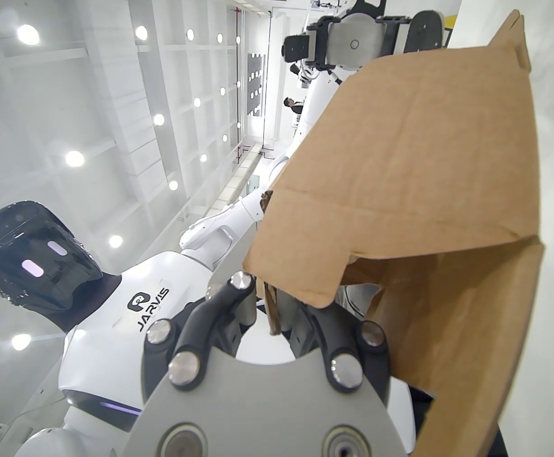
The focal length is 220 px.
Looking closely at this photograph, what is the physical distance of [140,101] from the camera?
12.824ft

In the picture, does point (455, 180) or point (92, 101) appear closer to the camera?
point (455, 180)

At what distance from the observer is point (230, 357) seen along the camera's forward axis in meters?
0.062

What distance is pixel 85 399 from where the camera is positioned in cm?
28.5

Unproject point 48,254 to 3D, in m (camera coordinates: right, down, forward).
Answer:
(-0.420, 0.049, 0.366)

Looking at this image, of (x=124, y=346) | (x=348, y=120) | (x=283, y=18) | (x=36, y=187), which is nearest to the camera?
(x=348, y=120)

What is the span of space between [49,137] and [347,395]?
15.398ft

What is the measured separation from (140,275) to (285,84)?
6.836 m

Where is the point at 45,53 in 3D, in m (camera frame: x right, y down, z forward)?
(-3.277, -2.470, 2.529)

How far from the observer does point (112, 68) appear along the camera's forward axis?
10.853 ft

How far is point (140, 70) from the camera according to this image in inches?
149.01

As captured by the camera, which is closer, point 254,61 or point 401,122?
point 401,122

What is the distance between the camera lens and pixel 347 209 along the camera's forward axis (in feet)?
0.231

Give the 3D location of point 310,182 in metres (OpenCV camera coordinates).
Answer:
(0.012, -0.017, 0.080)

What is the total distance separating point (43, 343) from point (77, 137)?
3336 mm

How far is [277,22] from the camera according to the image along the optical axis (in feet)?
17.085

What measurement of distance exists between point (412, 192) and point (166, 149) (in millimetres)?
5634

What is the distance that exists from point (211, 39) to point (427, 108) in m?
6.955

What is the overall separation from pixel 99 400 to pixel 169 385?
379 mm

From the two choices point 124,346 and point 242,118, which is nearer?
point 124,346

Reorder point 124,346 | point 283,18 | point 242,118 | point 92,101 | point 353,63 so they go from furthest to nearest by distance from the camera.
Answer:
point 242,118 > point 283,18 > point 92,101 > point 124,346 > point 353,63

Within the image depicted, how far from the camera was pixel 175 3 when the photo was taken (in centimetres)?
383.6

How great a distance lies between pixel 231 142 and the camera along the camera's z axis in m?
6.851
